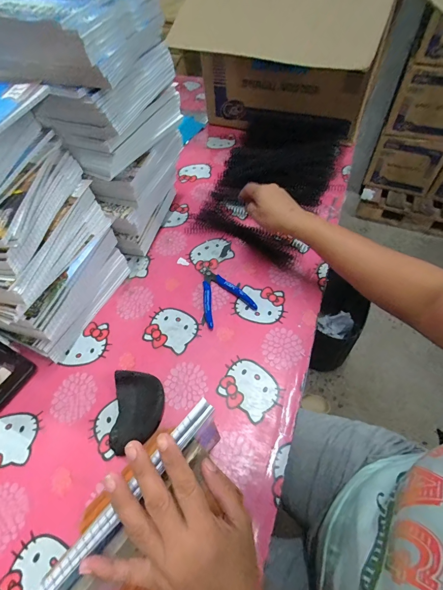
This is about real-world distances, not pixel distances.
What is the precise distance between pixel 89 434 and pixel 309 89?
0.83 m

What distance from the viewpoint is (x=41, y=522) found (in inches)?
13.47

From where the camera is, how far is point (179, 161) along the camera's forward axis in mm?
778

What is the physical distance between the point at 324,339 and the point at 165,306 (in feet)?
2.41

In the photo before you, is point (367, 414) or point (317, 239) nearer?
point (317, 239)

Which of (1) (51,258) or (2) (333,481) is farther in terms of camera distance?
(2) (333,481)

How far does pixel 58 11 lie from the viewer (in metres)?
0.30

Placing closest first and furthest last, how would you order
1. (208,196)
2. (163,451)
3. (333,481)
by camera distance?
(163,451) < (333,481) < (208,196)

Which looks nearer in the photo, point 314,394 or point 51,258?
point 51,258

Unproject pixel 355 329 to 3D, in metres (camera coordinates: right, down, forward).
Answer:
(0.597, 0.152, 1.318)

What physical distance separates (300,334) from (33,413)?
0.40 m

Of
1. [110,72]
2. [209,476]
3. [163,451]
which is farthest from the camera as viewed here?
[110,72]

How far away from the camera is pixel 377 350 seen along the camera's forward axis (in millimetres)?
1304

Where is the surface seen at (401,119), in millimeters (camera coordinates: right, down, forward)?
(912, -892, 1502)

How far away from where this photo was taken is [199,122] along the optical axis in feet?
2.81

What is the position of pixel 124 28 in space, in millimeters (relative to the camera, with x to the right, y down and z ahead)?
(-112, -310, 345)

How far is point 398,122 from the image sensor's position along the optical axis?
1563 mm

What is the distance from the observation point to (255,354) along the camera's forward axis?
17.82 inches

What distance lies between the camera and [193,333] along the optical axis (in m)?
0.47

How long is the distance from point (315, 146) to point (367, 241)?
391mm

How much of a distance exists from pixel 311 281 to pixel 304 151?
33.5 cm

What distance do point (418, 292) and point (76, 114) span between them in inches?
18.58

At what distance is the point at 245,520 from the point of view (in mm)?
239
